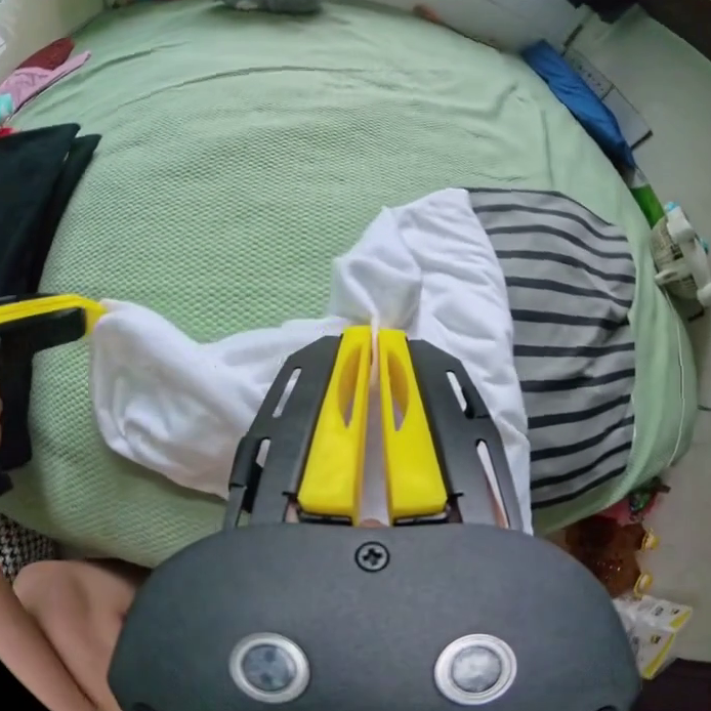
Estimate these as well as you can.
> Can you measure the surface at <517, 275> to the surface at <387, 157>?
Approx. 24.5 centimetres
> Give me the range from the camera to the surface at <517, 275>.
Approx. 26.1 centimetres
> Depth comparison between the surface at <387, 157> and the surface at <156, 193>: which is farther?
The surface at <387, 157>
> how far between the surface at <228, 314> and the surface at <178, 126>
Approx. 31.7 centimetres
> Can you estimate how far the surface at <509, 247> is from the surface at <583, 192>?
Approx. 43.8 centimetres
> Guess how far the surface at <509, 247> is from the lens.
Approx. 27.3 centimetres
> Which one's nearer, the surface at <228, 314> or the surface at <583, 192>?
The surface at <228, 314>
